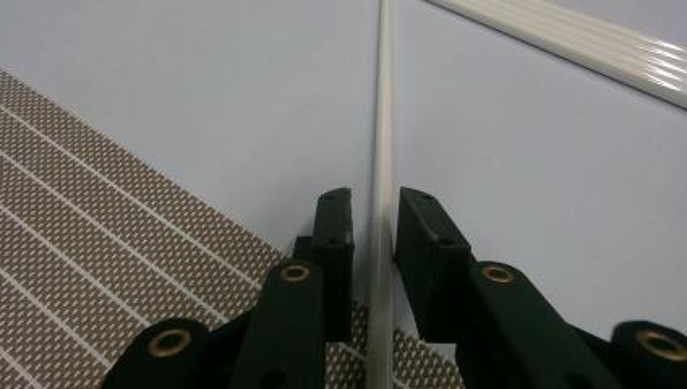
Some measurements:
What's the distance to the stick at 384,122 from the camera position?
Approx. 14.0 cm

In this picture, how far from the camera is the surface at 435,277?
Approx. 7.2 cm

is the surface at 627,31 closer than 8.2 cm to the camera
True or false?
False

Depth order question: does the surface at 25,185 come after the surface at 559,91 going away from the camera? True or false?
False

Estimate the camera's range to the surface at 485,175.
Approx. 12.9 cm

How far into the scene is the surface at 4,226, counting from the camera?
Approx. 11.2 cm

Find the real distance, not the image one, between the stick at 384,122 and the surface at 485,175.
Approx. 4.3 cm

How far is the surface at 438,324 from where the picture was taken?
Approx. 7.5 cm

